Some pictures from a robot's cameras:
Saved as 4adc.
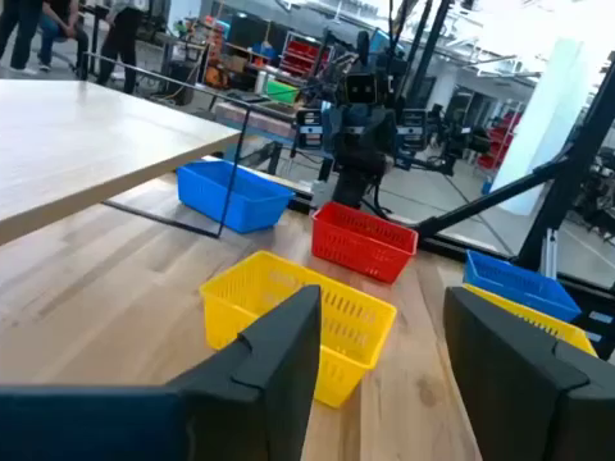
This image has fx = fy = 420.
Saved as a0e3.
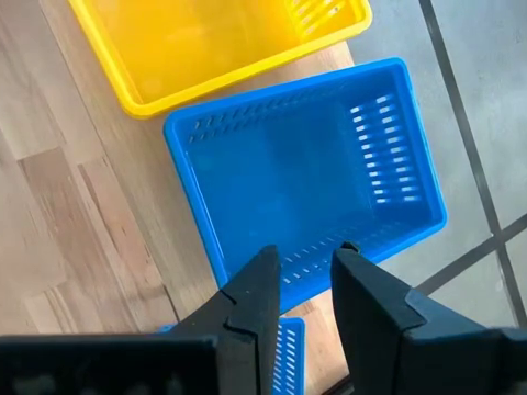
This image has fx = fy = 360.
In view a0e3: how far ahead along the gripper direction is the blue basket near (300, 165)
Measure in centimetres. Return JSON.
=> {"result_cm": 15.4}
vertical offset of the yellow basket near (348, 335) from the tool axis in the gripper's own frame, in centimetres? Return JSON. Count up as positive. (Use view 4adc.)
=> {"up_cm": -18.5}
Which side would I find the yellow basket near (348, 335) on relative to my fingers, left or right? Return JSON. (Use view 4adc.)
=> {"result": "left"}
